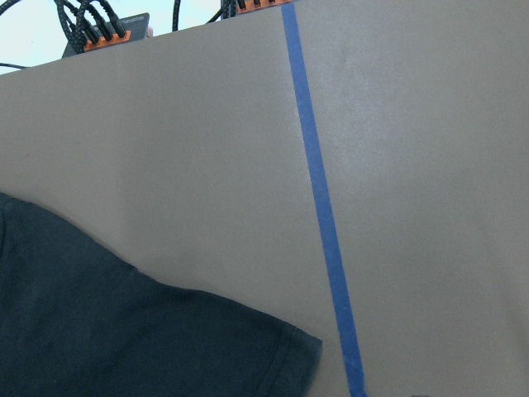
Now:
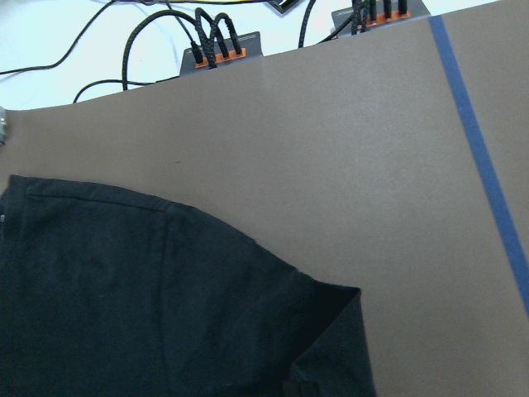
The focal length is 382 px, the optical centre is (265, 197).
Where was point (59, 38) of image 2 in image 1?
out of view
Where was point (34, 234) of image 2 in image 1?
out of view
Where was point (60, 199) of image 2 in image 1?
out of view
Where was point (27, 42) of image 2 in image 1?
out of view
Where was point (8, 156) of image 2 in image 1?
out of view
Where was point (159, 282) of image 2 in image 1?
out of view
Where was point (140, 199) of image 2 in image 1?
out of view
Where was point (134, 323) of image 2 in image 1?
out of view
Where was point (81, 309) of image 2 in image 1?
out of view
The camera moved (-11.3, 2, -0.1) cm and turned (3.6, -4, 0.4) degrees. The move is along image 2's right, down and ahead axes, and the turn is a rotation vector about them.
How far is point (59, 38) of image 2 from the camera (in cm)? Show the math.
Match in image 1: out of view, so can't triangulate
Depth by eye ≈ 53.8 cm
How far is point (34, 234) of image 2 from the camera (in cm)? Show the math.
Match in image 1: out of view, so can't triangulate
Depth by eye ≈ 31.2 cm
